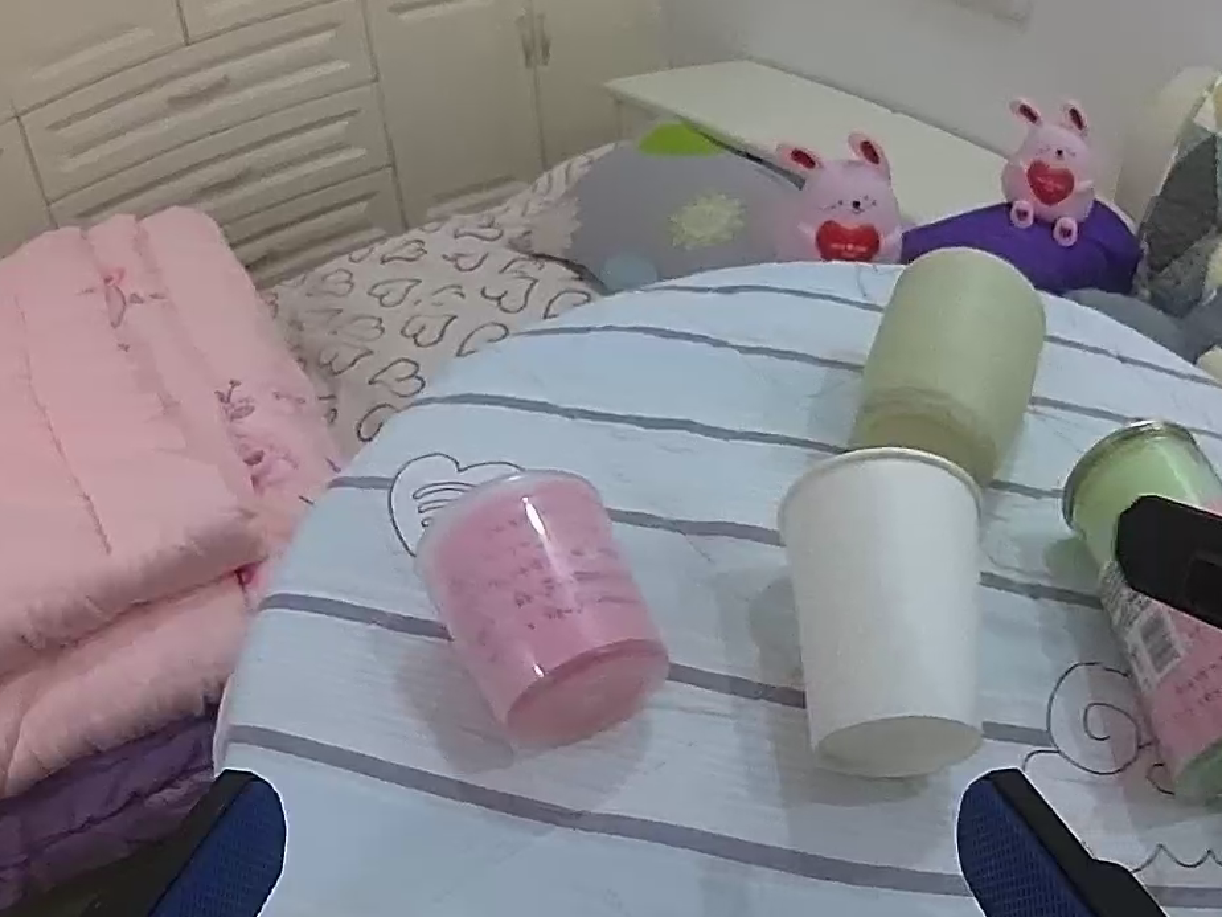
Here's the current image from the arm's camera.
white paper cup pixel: <885, 611>
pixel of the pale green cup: <959, 360>
